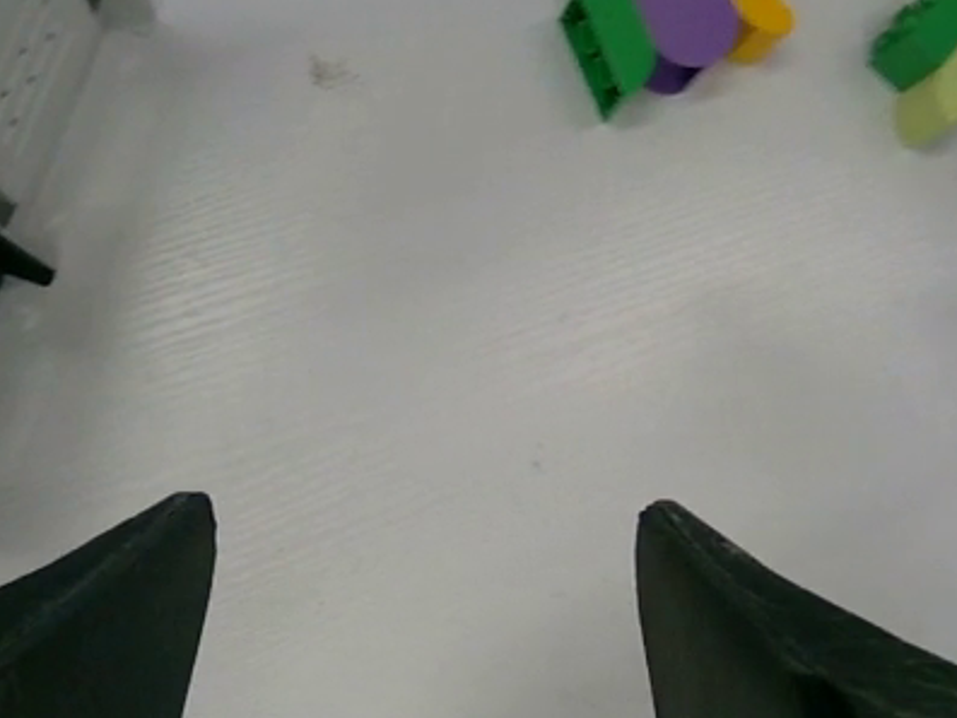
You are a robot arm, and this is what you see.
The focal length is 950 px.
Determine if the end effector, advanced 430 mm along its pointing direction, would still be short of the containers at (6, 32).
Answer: Nope.
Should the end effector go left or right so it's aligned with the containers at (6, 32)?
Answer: Confirmed: left.
